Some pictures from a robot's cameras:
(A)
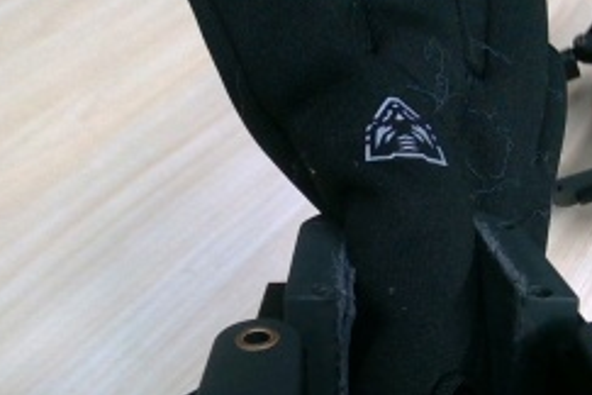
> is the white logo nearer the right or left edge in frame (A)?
right
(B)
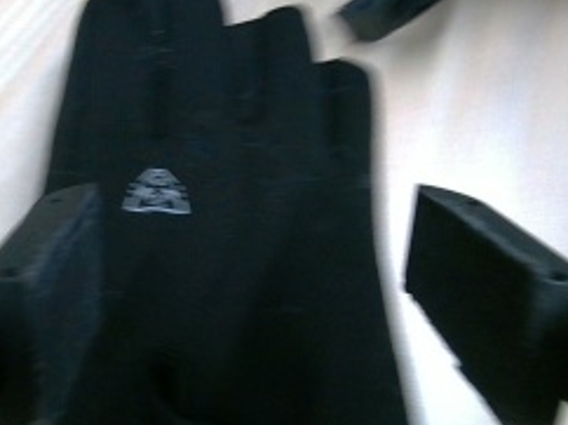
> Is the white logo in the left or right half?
left
